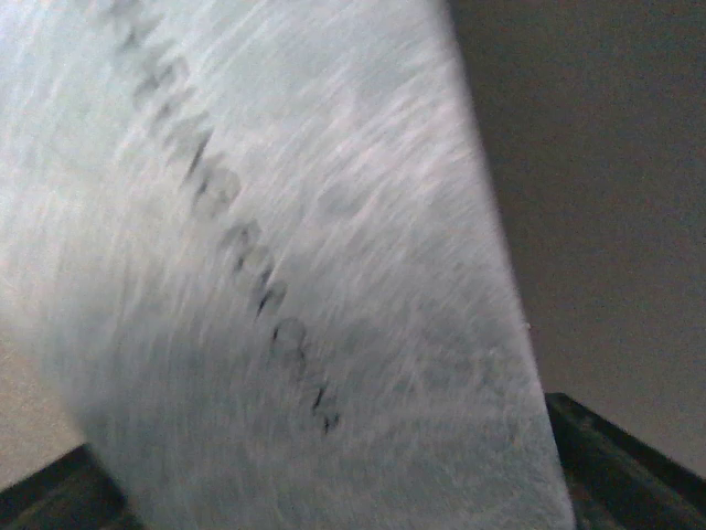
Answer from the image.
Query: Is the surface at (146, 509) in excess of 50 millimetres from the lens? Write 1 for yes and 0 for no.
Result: 1
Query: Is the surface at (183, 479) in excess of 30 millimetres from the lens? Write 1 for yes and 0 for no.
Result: 1
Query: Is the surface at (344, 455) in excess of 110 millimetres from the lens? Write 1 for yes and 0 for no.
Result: 0
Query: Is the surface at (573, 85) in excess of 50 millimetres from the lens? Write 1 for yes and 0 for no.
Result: 1
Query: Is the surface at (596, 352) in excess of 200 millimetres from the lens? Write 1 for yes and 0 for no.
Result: 0
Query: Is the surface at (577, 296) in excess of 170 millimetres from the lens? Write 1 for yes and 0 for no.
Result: 0
